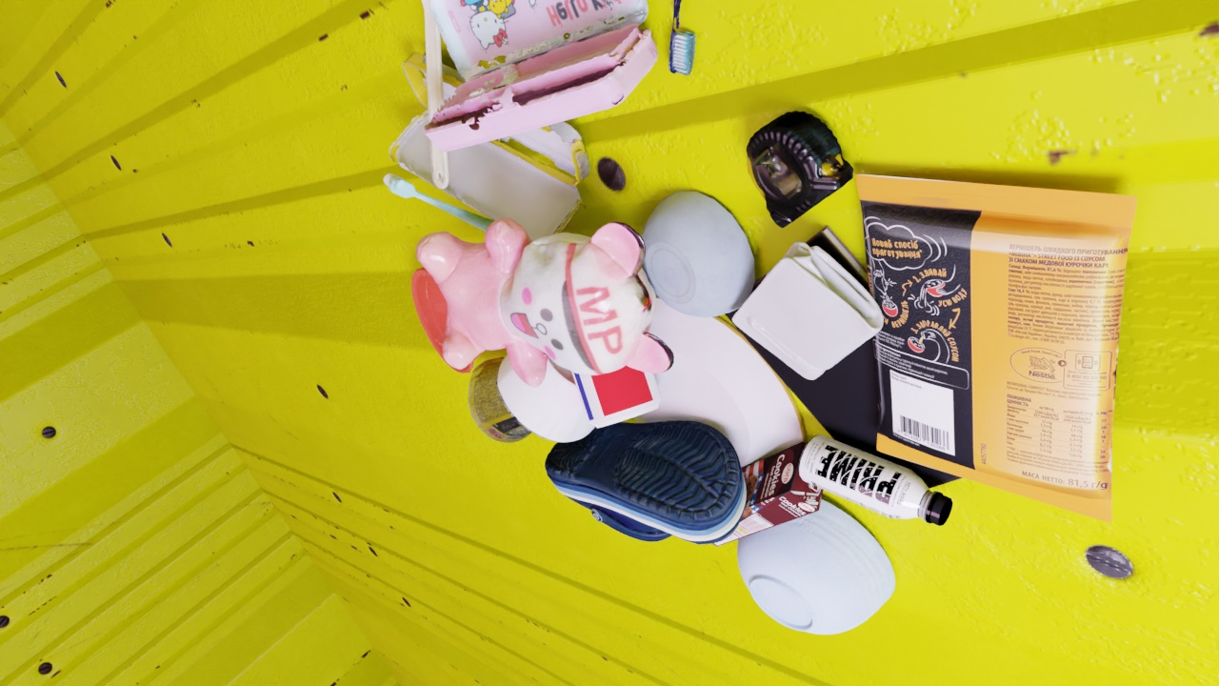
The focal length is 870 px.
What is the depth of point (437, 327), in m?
0.980
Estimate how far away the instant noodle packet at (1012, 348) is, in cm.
55.2
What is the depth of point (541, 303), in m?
0.680
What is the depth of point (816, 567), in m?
0.769
